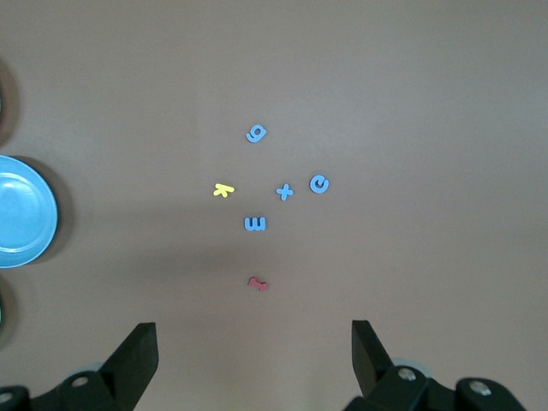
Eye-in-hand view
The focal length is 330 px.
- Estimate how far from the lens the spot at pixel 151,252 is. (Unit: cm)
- 60.6 cm
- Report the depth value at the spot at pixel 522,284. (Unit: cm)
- 62.6 cm
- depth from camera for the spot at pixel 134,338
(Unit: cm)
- 12.9 cm
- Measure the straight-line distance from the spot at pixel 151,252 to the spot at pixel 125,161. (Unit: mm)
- 170 mm
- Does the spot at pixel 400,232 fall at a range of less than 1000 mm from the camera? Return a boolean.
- True
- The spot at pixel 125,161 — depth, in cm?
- 58.3 cm
